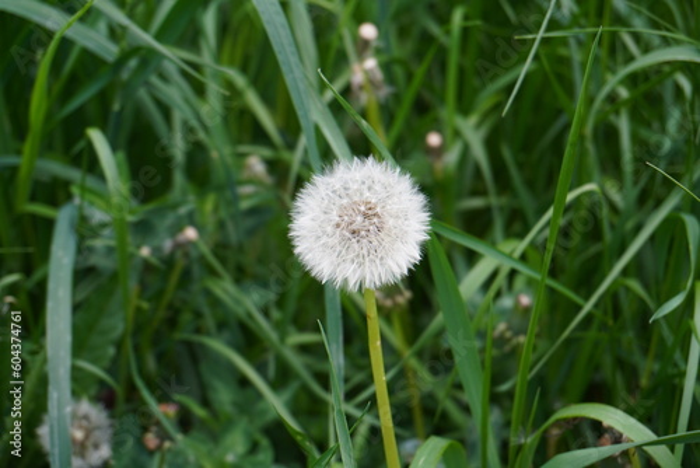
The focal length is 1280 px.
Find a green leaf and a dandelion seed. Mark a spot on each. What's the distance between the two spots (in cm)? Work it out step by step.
Green leaf: at (248, 374), depth ≈ 51.4 cm
Dandelion seed: at (360, 224), depth ≈ 38.9 cm
Offset across the image ≈ 7.4 cm
Depth offset = 51.4 - 38.9 = 12.5 cm
Total distance = √(offset across the image² + depth offset²) = √(7.4² + 12.5²) = 14.5 cm
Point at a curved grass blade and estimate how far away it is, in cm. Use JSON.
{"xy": [500, 258], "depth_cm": 44.1}
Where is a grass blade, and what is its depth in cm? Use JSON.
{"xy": [692, 268], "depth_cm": 43.7}
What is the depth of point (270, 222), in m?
0.60
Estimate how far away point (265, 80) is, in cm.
66.2
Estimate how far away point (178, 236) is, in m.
0.53
